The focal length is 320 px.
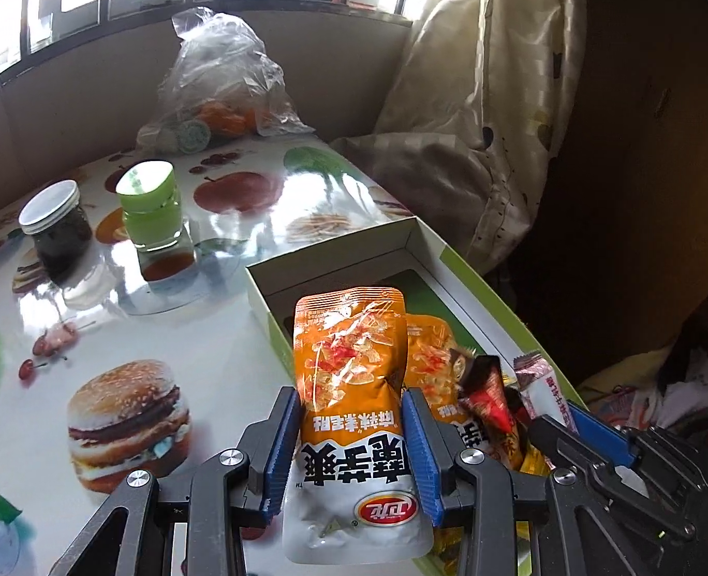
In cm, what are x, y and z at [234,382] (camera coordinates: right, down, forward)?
(-7.3, 5.7, 17.8)

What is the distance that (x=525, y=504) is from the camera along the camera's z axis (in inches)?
2.29

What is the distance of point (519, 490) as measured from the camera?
6.2 cm

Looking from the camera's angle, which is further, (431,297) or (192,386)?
(431,297)

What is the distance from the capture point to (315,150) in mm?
392

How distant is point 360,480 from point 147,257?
0.245 meters

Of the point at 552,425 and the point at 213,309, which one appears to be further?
the point at 213,309

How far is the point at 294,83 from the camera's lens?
0.494 metres

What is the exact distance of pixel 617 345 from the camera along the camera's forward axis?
647 millimetres

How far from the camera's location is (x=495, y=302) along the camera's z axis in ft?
0.711

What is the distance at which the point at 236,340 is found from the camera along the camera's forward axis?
197 millimetres

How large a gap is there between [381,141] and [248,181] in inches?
13.41

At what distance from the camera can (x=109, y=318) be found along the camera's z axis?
186mm

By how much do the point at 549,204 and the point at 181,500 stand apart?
0.914 metres

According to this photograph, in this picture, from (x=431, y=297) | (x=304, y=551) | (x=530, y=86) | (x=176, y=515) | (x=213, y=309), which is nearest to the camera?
(x=176, y=515)

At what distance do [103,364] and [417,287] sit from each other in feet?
0.798

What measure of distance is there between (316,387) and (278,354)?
7.3 cm

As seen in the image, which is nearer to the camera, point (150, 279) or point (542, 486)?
point (542, 486)

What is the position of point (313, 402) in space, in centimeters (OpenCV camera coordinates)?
(-1.5, 4.3, 11.5)

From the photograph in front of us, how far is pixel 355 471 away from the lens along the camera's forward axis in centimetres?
9.4

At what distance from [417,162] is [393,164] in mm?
46

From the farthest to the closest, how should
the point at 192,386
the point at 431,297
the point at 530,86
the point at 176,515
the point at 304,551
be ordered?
1. the point at 530,86
2. the point at 431,297
3. the point at 192,386
4. the point at 304,551
5. the point at 176,515

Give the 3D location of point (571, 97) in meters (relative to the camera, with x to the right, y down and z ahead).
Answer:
(0.399, -0.363, 0.405)
